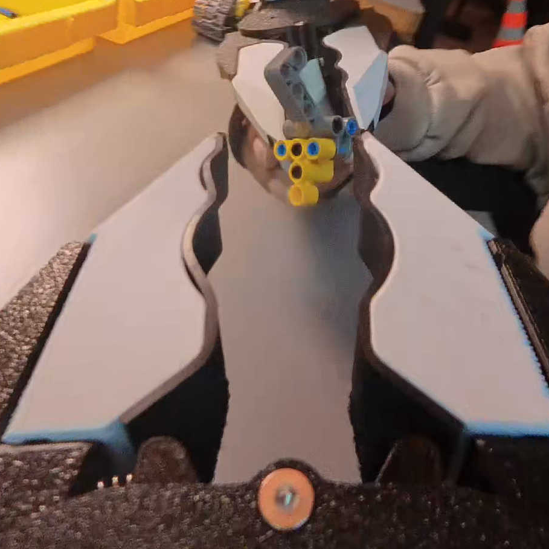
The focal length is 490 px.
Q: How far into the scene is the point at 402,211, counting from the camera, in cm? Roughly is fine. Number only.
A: 10
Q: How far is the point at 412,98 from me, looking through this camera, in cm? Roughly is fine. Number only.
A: 34
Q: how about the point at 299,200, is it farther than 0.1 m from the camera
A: yes
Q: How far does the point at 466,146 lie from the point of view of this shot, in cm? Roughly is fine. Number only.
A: 37
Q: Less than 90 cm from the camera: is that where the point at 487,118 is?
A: yes
